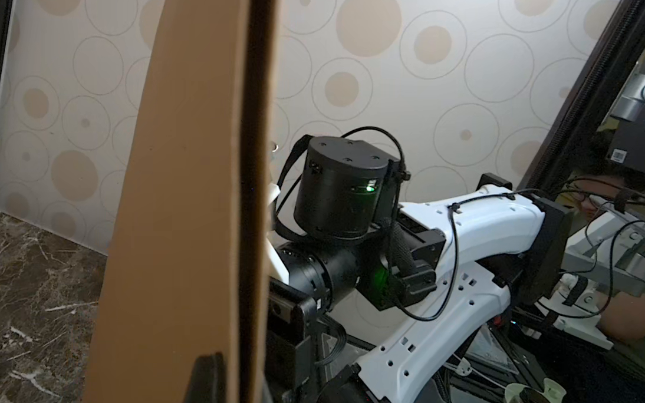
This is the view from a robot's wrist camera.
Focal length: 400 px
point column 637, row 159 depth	823 mm
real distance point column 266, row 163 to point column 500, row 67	745 mm
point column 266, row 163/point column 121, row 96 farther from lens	Point column 121, row 96
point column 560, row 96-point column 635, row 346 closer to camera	Point column 560, row 96
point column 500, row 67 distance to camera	728 mm
